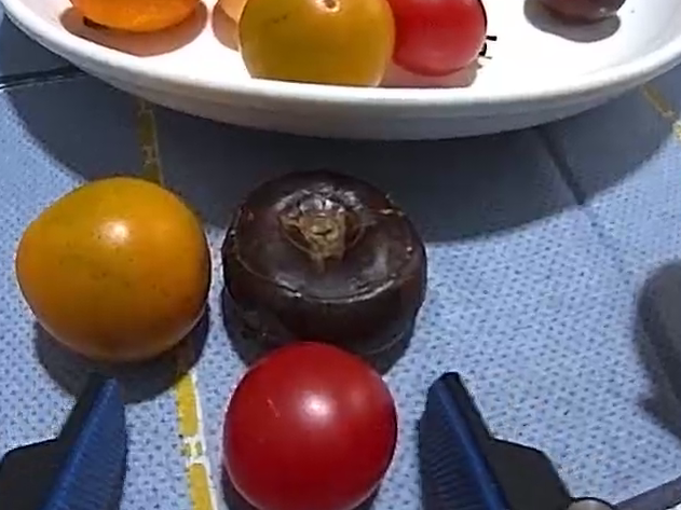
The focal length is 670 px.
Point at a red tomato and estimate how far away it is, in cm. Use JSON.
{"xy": [309, 431], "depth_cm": 10.3}
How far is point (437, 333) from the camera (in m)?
0.14
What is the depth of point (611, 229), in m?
0.15
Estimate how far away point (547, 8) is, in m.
0.20
